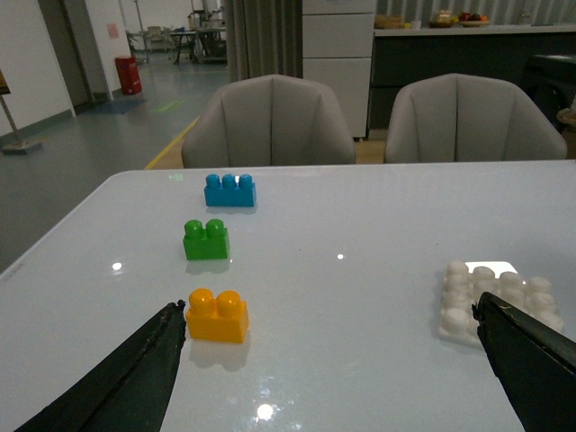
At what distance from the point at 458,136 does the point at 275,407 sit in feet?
3.115

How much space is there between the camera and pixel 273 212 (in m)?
0.694

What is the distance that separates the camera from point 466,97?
1016 mm

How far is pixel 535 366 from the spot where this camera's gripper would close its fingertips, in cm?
5.2

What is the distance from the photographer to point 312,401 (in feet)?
1.159

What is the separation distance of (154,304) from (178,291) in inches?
1.44

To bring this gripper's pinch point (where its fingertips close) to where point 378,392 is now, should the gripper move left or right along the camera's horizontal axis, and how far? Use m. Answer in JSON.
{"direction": "right", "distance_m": 0.082}

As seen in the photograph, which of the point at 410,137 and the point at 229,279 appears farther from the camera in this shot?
the point at 410,137

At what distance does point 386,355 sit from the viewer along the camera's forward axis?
0.397 meters

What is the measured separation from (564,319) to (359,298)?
24.4cm

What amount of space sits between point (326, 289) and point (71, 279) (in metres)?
0.382

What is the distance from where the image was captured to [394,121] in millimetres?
989

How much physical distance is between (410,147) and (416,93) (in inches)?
6.35

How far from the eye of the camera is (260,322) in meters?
0.444

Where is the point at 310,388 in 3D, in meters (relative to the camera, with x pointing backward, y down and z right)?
(-0.366, 0.171, 0.023)

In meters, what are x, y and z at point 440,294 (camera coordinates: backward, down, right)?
(-0.476, 0.098, 0.203)

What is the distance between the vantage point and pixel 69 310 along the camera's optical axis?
47.9cm

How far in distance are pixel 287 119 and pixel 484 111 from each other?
559 millimetres

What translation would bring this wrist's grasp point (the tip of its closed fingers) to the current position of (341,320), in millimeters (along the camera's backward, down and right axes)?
(-341, 101, 57)

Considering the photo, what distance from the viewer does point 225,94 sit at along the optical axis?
3.295 ft

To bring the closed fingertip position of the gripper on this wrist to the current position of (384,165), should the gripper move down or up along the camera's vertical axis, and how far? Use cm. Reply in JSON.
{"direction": "up", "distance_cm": 16.0}

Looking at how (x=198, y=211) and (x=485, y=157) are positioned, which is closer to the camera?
(x=198, y=211)

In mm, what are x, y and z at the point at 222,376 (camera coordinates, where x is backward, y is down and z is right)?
(-380, 165, -69)

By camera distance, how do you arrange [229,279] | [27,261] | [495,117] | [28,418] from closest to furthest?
[28,418] → [229,279] → [27,261] → [495,117]

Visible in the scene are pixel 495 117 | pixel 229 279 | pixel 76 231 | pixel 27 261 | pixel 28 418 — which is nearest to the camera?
pixel 28 418

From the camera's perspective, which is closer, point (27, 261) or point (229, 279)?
point (229, 279)

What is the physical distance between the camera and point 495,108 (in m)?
1.006
